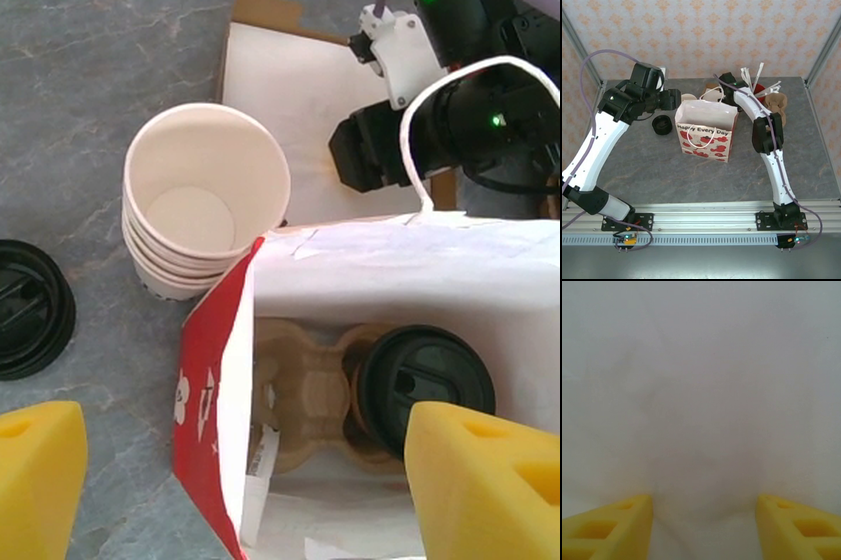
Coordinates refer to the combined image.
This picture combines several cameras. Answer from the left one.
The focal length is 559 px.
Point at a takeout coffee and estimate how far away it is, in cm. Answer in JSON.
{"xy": [425, 387], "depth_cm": 34.6}
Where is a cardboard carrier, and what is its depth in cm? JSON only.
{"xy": [305, 386], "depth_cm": 40.2}
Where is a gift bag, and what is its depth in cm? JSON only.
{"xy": [529, 291], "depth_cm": 31.2}
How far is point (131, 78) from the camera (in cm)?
50.6
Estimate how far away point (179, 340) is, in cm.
43.6
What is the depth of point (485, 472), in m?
0.067
